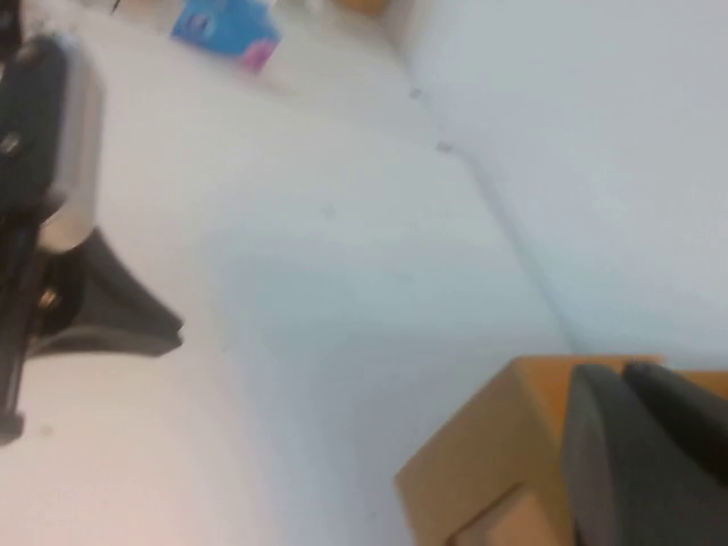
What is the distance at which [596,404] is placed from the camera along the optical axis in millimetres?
96

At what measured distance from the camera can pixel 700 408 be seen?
0.302ft

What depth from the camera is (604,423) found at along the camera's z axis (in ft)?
0.29

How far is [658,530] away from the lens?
60 millimetres

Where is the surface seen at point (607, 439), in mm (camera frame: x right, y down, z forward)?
(31, 19, 85)

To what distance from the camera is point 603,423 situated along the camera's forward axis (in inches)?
3.52

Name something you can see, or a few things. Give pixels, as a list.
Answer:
- small blue packet (222,29)

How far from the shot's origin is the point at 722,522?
62 mm

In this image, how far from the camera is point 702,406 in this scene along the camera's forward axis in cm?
9.3

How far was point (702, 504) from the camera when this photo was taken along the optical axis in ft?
0.22

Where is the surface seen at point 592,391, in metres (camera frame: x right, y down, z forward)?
(0.034, 0.016, 0.101)
